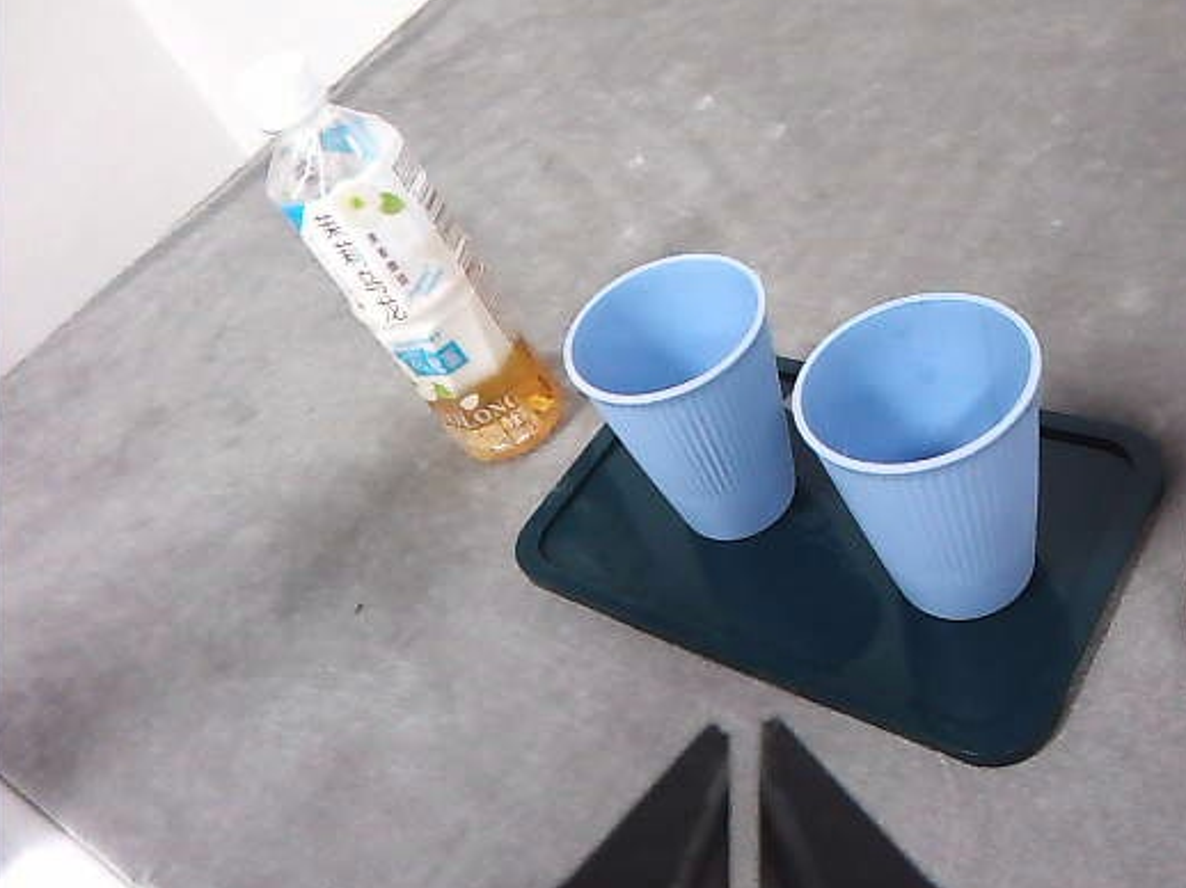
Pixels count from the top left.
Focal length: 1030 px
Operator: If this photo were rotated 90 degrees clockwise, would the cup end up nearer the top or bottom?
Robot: bottom
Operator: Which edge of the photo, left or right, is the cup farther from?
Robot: left
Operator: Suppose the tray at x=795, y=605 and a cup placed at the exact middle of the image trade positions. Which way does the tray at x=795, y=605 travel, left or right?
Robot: left
